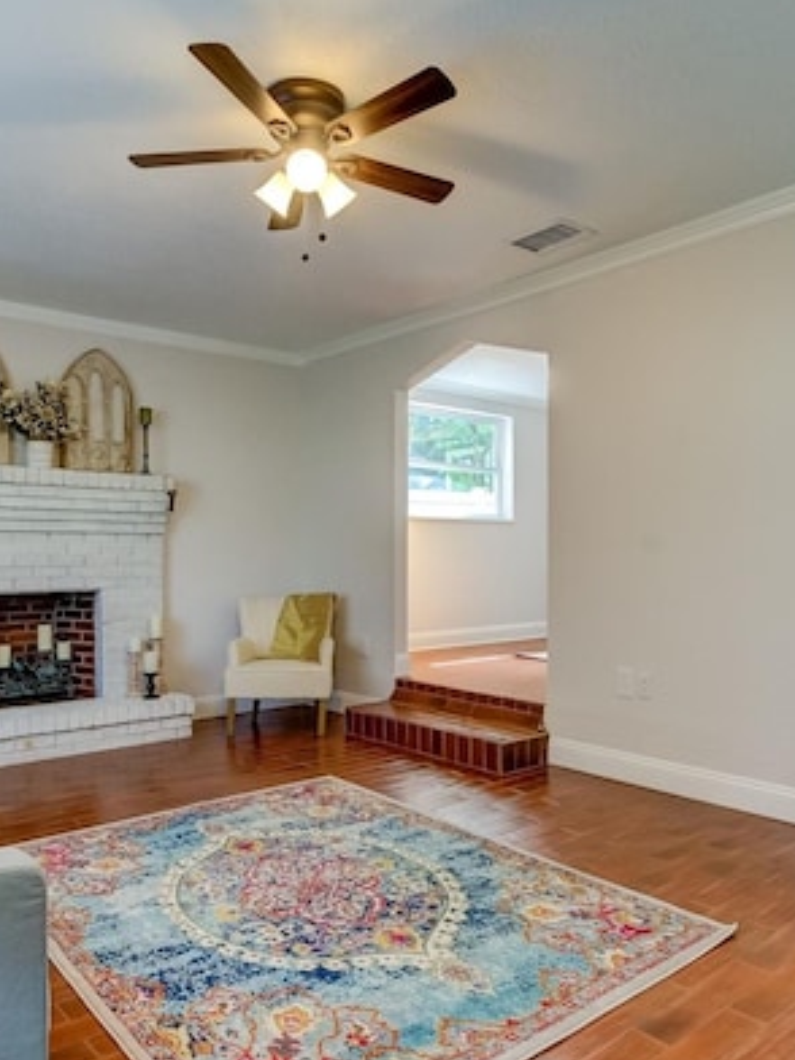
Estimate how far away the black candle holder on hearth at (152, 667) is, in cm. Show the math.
Endpoints: (152, 636), (150, 699)
Physical size ≈ 40.1 cm
Size in pixels = √((152 - 150)² + (699 - 636)²) = 63 px
Focal length ≈ 810 px
Depth = focal length · physical size / size in pixels = 810 · 40.1 / 63 = 515.6 cm
